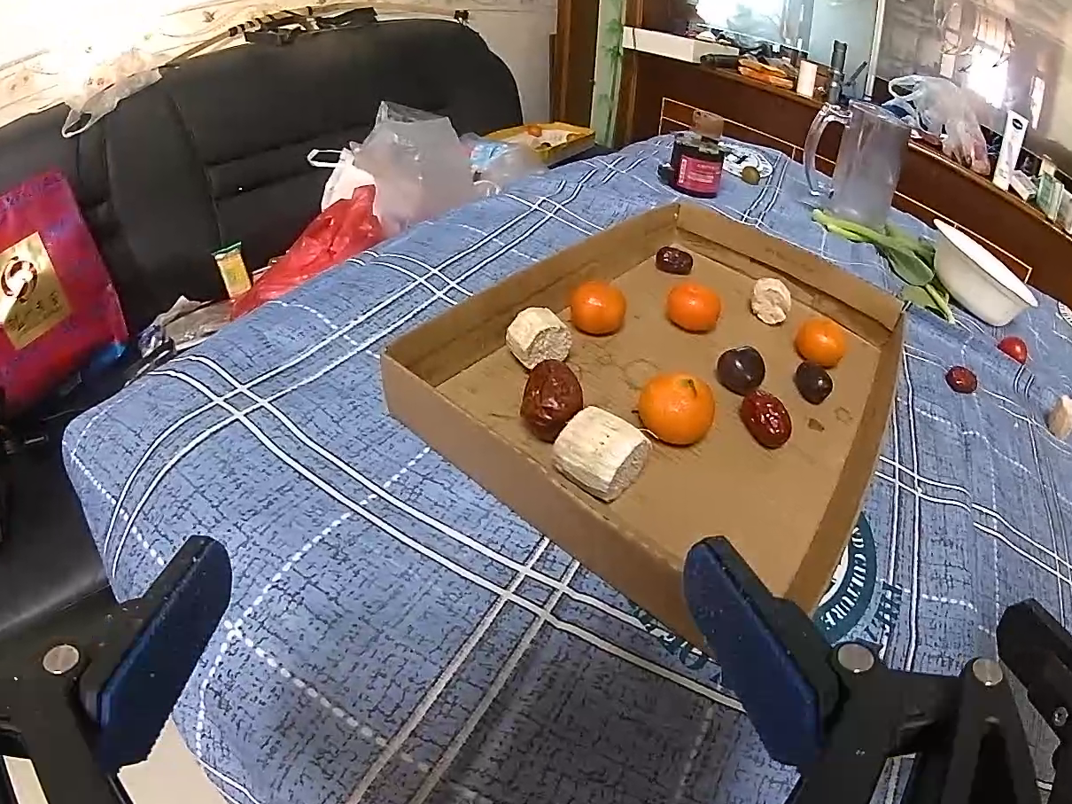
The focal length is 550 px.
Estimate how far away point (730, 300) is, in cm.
35.0
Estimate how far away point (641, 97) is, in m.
1.24
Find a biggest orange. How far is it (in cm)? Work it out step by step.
Pixel: (674, 402)
Edge pixels: (676, 373), (676, 445)
Apparent size = 445 − 373 = 72 px
True size ≈ 3.2 cm
Depth = focal length × true size / apparent size = 550 × 3.2 / 72 = 24.4 cm
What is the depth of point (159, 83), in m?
0.84
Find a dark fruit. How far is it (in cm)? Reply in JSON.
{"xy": [763, 413], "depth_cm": 23.7}
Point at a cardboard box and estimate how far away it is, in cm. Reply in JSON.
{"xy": [788, 505], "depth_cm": 21.4}
